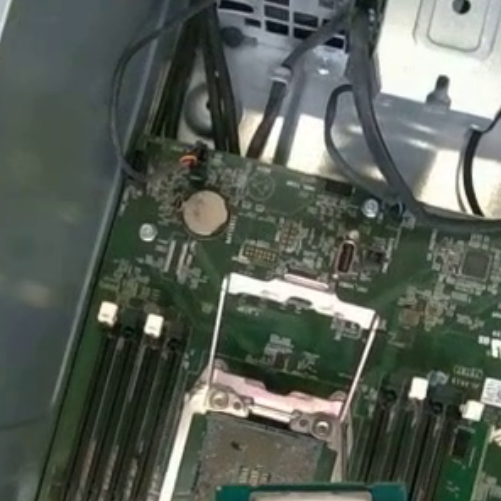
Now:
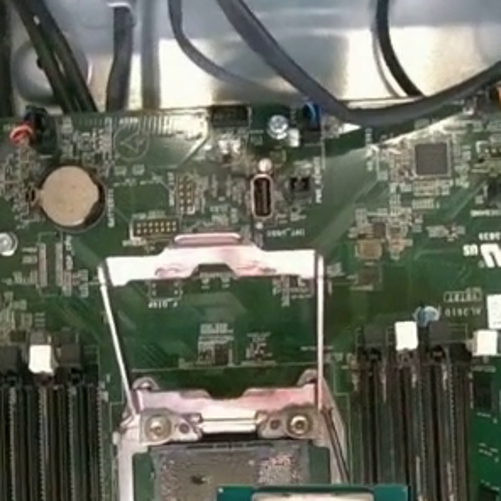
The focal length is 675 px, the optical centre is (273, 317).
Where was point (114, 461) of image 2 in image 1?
[178, 413]
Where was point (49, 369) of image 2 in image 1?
[157, 334]
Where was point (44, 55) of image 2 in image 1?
[214, 100]
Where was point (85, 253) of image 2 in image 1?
[203, 256]
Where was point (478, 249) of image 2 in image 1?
[489, 341]
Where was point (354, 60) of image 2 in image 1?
[438, 171]
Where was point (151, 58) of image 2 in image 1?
[291, 125]
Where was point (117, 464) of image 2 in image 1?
[180, 416]
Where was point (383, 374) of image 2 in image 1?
[392, 411]
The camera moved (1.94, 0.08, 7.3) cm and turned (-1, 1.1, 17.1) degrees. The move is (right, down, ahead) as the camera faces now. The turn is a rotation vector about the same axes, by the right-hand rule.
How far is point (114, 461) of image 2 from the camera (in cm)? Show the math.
In image 1: (178, 413)
Lens distortion: small
Corrected for the turn = (178, 413) rotated by (1, -1.1, -17.1) degrees = (196, 427)
Disparity in x = 196 - 114 = 82 px
Pixels from centre = 196 - 273 = -77 px
Depth = (focal length * move right - pixels from centre * move ahead) / disparity = (675 * 1.94 - (-77) * 7.3) / 82 = (1309.5 - (-562.1)) / 82 = 1871.6 / 82 = 22.8 cm
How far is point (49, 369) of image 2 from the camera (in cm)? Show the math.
In image 1: (157, 334)
Lens distortion: small
Corrected for the turn = (157, 334) rotated by (1, -1.1, -17.1) degrees = (152, 358)
Disparity in x = 152 - 49 = 103 px
Pixels from centre = 152 - 273 = -121 px
Depth = (focal length * move right - pixels from centre * move ahead) / disparity = (675 * 1.94 - (-121) * 7.3) / 103 = (1309.5 - (-883.3)) / 103 = 2192.8 / 103 = 21.3 cm
